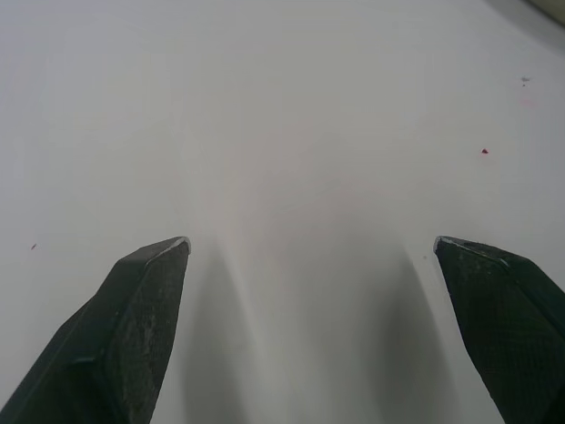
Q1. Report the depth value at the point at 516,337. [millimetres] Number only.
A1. 67

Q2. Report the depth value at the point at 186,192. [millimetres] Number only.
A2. 127

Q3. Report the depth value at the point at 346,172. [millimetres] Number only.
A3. 125

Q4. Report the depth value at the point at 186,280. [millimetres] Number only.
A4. 114

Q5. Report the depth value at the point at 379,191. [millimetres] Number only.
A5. 121

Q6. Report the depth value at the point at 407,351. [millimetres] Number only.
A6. 99

